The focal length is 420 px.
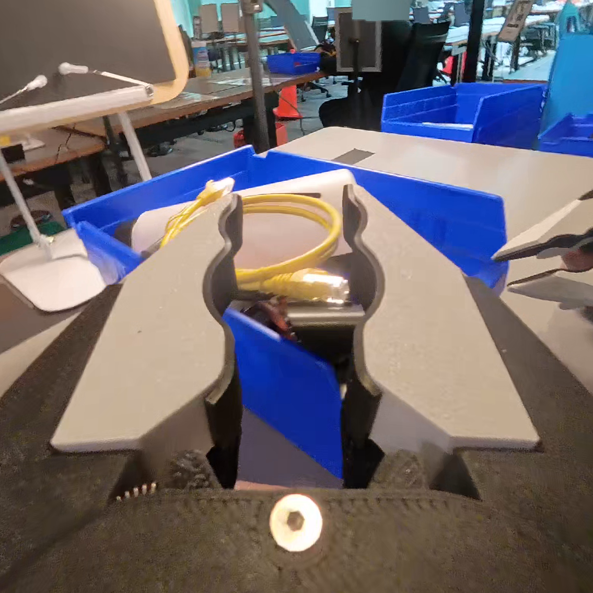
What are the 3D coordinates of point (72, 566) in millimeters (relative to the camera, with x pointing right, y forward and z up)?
(-25, 51, -29)

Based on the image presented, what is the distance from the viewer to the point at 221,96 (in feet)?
6.262

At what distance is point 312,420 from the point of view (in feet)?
0.747

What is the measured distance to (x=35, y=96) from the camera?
0.411 meters

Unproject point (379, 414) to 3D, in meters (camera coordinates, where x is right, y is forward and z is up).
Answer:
(0.014, 0.074, -0.018)

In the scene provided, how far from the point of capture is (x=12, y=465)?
0.064 m

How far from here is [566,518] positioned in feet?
0.194

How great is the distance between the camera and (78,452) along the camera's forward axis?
6.6 cm

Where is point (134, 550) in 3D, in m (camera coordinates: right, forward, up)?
(-0.019, 0.053, -0.028)

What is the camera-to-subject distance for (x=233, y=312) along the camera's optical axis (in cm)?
21.6

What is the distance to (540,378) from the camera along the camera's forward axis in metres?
0.075

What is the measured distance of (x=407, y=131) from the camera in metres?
0.805
